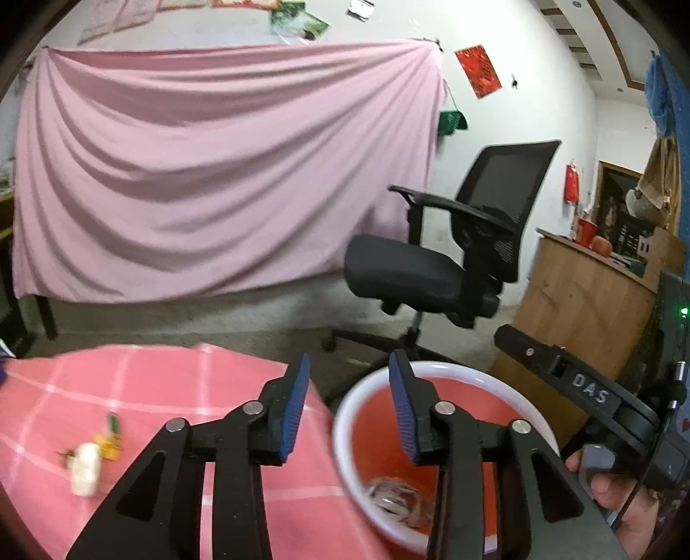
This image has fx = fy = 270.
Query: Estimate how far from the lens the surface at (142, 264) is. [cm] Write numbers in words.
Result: Seventy-four centimetres
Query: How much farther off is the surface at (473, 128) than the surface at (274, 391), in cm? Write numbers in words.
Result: One hundred one centimetres
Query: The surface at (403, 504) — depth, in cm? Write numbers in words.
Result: Thirty-five centimetres
